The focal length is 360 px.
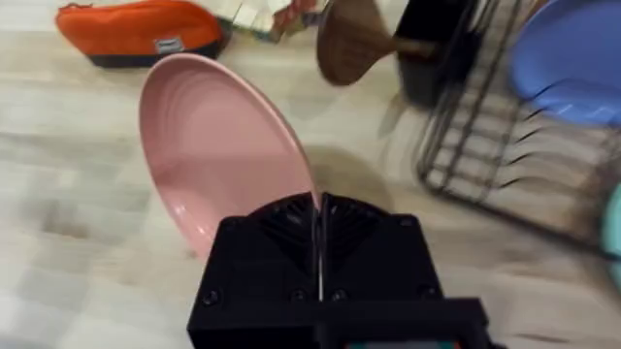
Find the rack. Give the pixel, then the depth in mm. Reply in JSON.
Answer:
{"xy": [476, 145], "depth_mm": 420}

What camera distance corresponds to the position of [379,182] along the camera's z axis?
434mm

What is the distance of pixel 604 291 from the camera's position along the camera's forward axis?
0.36 metres

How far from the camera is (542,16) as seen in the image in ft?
1.09

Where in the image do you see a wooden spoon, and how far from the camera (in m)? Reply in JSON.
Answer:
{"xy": [354, 44], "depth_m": 0.272}

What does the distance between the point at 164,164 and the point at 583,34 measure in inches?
15.61

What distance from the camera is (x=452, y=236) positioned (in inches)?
15.89

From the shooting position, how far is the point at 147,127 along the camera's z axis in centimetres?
24.0

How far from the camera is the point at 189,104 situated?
0.23 meters

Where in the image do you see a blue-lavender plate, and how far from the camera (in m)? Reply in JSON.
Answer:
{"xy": [572, 58], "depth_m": 0.362}

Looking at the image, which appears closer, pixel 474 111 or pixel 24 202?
pixel 474 111

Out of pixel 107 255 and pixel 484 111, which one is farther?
pixel 107 255

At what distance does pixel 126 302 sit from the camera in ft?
1.50

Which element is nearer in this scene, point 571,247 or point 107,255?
point 571,247

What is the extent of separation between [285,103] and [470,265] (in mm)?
303

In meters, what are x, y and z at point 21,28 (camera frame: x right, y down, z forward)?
(-0.518, -0.250, 0.626)

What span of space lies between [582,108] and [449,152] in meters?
0.15

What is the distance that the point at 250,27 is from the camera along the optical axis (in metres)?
0.49

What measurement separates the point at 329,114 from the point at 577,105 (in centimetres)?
28.4

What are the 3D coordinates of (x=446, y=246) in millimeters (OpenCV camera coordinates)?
(150, 88, 402)
